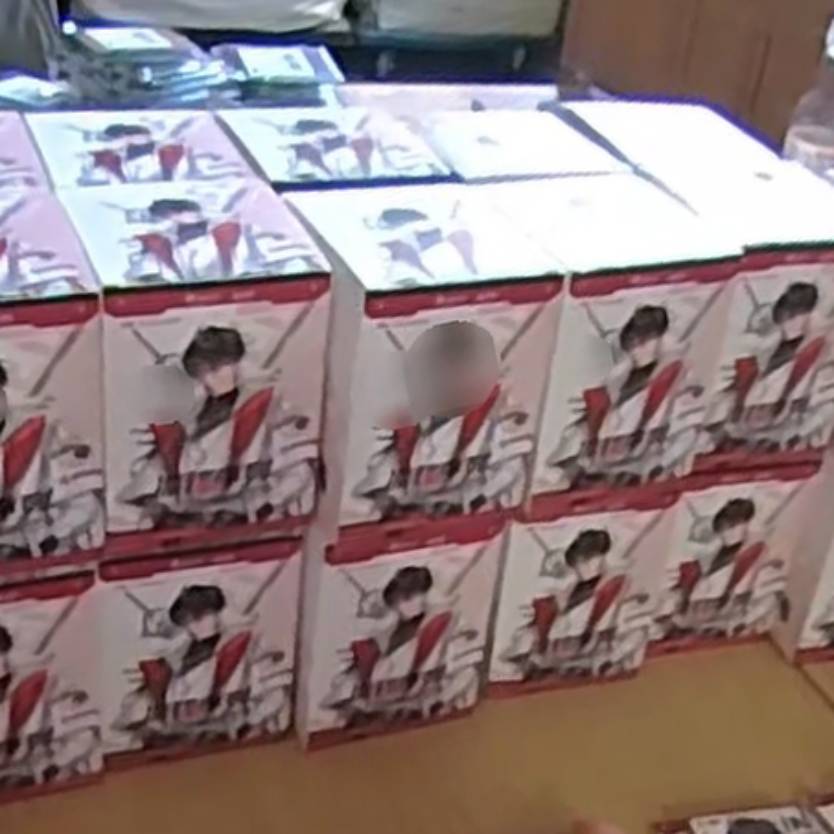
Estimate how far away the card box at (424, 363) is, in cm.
51.9
